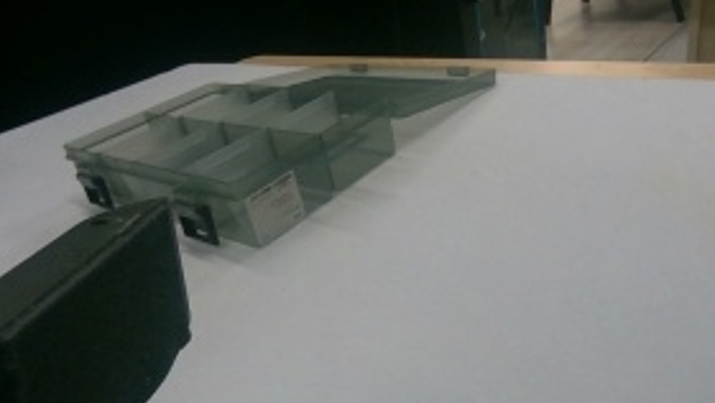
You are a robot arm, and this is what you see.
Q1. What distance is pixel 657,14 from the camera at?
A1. 128.0 in

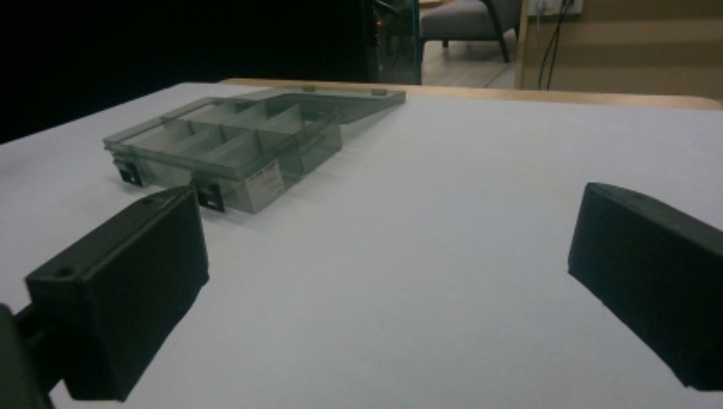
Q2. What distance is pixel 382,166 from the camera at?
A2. 12.8 in

